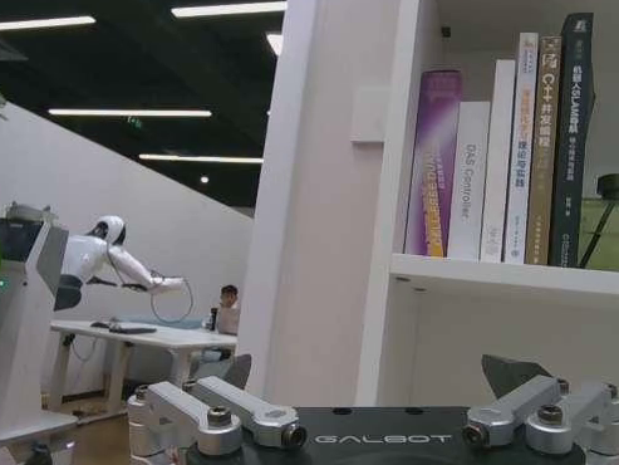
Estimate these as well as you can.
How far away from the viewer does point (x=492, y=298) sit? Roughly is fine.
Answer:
0.6 m
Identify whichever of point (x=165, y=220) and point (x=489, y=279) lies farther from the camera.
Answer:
point (x=165, y=220)
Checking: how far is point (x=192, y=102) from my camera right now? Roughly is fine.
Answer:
6.3 m
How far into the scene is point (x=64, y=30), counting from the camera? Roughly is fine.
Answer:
5.5 m
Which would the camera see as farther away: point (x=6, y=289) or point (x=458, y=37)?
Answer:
point (x=6, y=289)
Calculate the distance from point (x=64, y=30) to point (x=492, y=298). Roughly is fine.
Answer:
6.1 m
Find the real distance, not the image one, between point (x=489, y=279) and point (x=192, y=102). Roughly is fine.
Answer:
6.4 m
